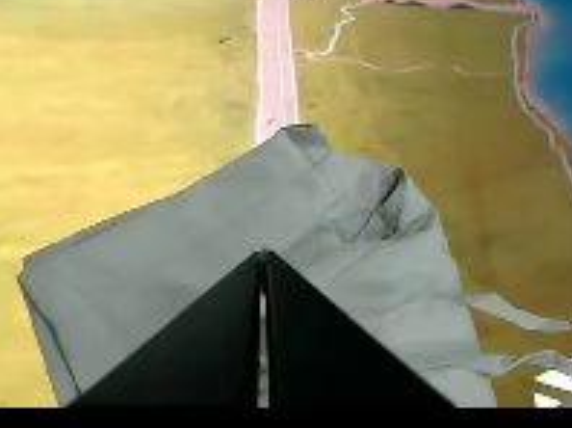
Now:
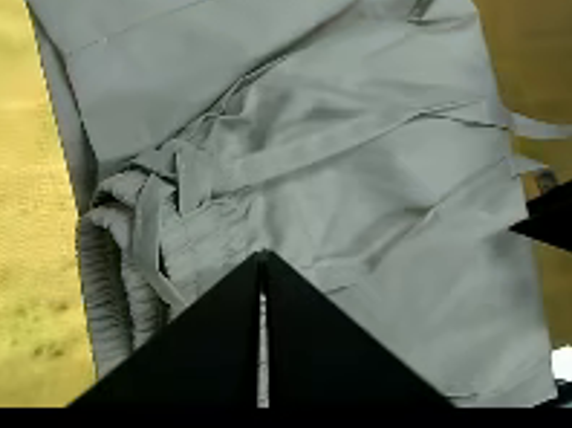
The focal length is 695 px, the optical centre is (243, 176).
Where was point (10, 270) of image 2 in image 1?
out of view
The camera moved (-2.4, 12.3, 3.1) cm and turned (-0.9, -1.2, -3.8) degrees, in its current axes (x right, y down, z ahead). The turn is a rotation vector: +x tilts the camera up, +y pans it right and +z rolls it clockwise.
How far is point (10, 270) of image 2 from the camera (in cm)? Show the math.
Same point in image 1: out of view, so can't triangulate
Depth by eye ≈ 31.5 cm
